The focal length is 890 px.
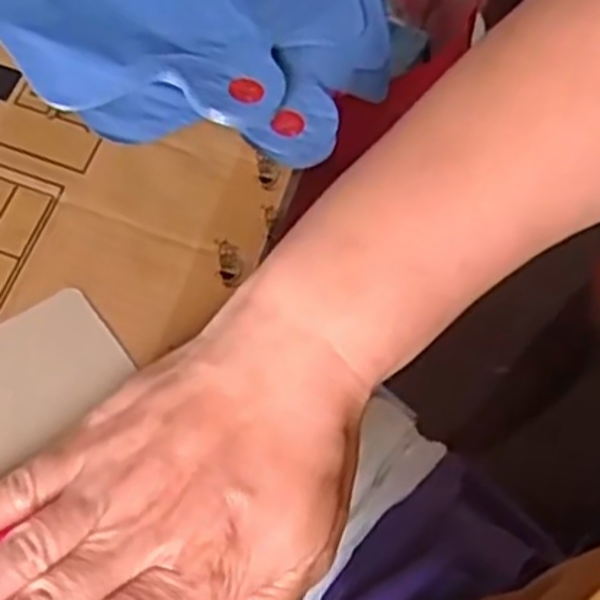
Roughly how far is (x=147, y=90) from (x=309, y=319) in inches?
6.25

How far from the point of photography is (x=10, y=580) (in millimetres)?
257

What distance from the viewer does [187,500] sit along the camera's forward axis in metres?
0.26

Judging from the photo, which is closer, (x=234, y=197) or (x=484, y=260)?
(x=484, y=260)

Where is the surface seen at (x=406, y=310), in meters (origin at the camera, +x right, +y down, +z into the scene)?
(0.033, 0.003, 0.286)

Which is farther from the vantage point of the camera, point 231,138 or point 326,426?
point 231,138

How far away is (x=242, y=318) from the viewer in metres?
0.29

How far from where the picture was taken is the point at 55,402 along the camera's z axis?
12.07 inches

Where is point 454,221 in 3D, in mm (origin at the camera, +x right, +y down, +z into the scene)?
(47, -25, 285)

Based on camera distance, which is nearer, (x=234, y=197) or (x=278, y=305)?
(x=278, y=305)

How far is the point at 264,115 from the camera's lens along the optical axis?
1.265ft

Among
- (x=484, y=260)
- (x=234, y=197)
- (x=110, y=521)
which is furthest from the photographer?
(x=234, y=197)

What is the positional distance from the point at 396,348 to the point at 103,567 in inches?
4.41

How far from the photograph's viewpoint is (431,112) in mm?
300

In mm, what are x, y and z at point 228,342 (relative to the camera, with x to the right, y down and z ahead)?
(-24, 14, 287)

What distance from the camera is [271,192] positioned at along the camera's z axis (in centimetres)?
37.6

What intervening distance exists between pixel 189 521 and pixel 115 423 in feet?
0.14

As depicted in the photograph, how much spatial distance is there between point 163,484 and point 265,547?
0.04 m

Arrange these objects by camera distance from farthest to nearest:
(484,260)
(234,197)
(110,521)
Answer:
(234,197) → (484,260) → (110,521)

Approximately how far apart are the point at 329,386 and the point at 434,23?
0.58 m

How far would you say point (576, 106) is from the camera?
0.28 meters

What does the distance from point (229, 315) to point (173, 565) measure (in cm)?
8.2

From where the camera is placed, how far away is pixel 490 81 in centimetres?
29.1
